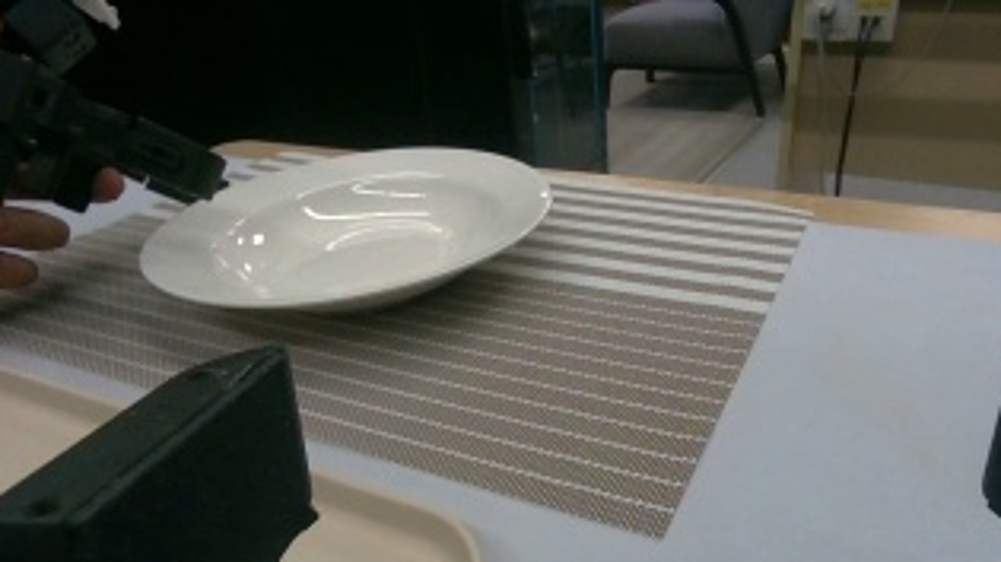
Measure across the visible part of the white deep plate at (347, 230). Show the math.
Physical span ≈ 20.3 cm
Edge pixels: (140, 262), (549, 204)
Apparent span = sqrt((549 - 140)^2 + (262 - 204)^2) = 413 px
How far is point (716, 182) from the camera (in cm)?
248.2
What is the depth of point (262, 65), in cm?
120.2
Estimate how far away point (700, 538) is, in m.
0.220
